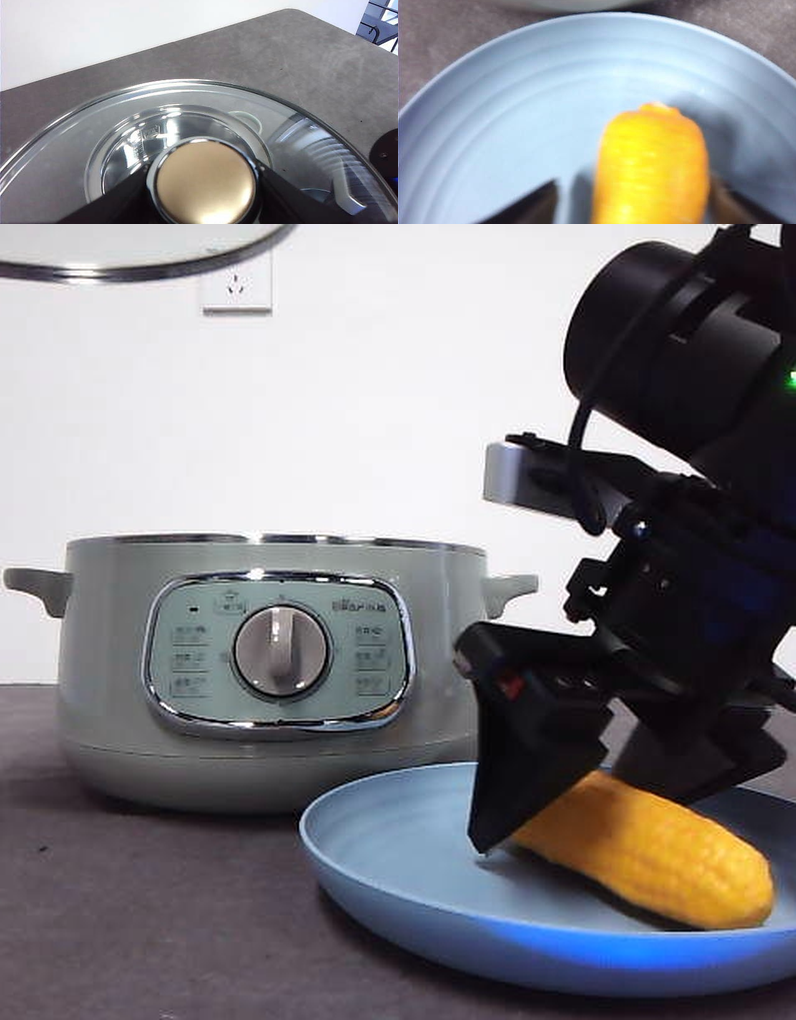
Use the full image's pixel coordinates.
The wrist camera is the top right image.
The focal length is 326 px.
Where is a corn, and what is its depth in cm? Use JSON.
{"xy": [648, 196], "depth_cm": 9.9}
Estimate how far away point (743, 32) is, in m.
0.153
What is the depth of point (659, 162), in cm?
10.0
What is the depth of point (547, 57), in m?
0.142
